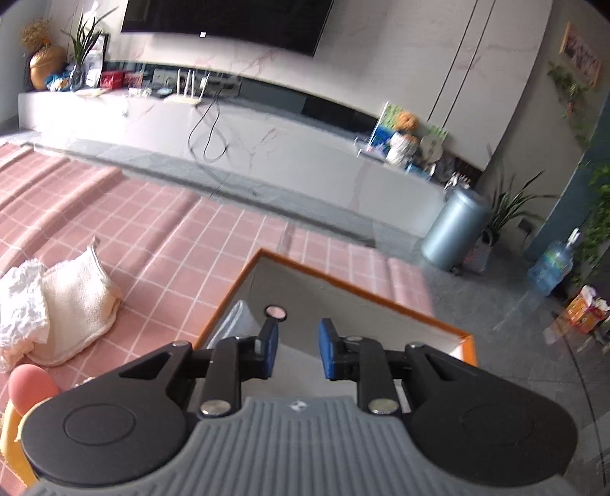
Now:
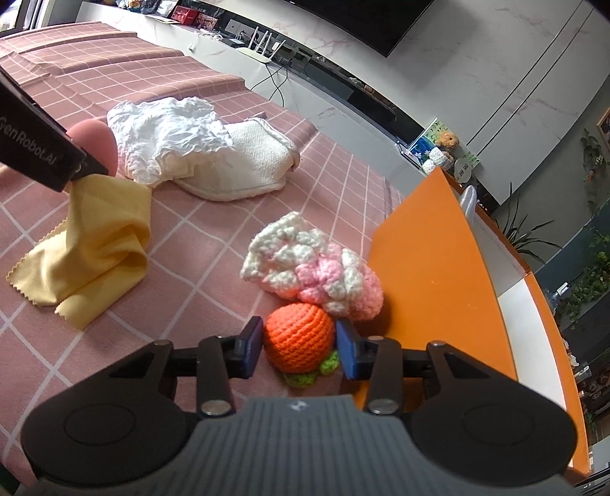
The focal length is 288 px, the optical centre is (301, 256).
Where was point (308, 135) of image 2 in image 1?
[180, 215]
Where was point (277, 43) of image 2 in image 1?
[204, 79]
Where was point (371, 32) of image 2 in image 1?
[288, 36]
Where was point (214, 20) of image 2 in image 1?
[140, 75]
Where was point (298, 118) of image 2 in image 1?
[175, 193]
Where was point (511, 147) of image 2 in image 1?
[477, 106]
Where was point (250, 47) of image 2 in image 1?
[178, 92]
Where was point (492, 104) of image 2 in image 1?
[442, 67]
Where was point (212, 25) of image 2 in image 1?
[140, 81]
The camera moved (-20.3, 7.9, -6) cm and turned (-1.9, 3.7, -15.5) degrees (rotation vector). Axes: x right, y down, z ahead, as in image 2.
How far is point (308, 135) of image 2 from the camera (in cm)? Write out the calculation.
Same point in image 1: (180, 215)
Lens distortion: too large to triangulate
Depth ~ 46.7 cm
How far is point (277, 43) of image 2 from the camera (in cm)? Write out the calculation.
Same point in image 1: (204, 79)
Lens distortion: too large to triangulate
Depth ~ 132.9 cm
